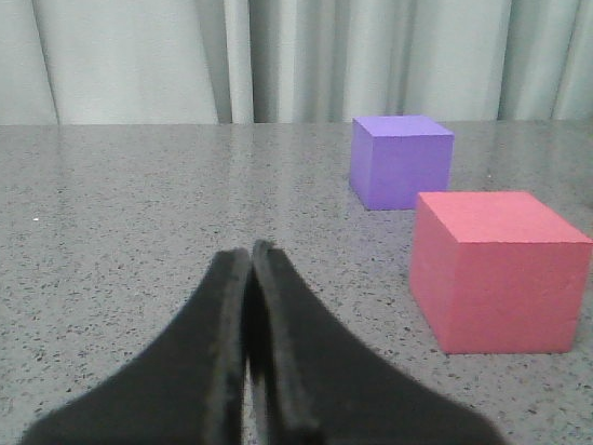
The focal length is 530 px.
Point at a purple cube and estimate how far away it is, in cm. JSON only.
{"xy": [400, 152], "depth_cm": 39.4}
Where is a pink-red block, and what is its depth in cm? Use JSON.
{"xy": [500, 264], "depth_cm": 23.7}
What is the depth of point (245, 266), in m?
0.105
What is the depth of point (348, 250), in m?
0.348
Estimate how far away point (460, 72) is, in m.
0.659
